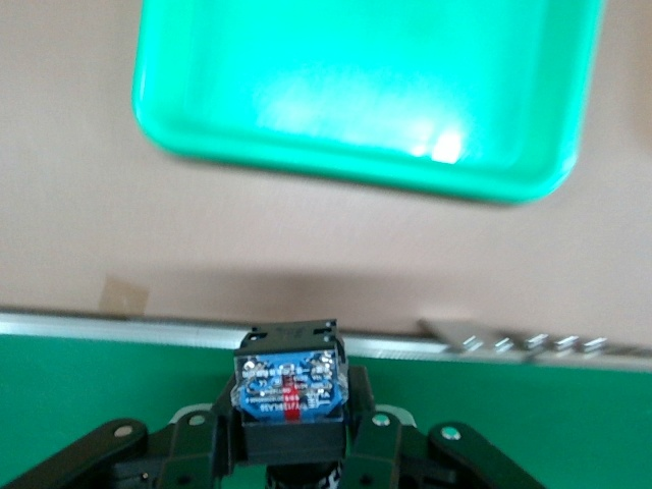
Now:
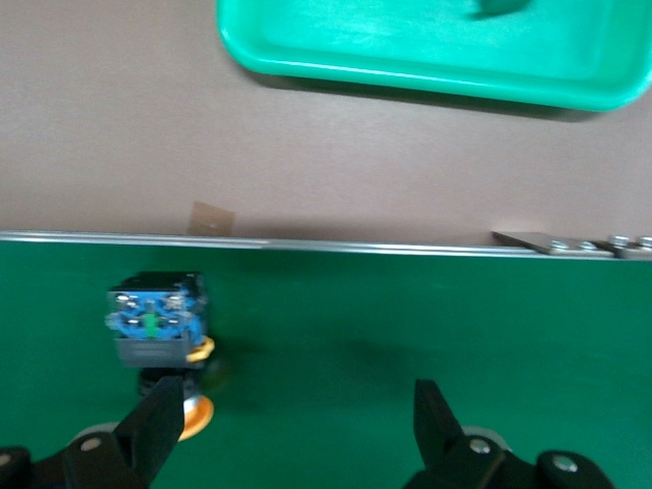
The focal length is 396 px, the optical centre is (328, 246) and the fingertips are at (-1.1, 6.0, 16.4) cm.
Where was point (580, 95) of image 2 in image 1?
[500, 184]
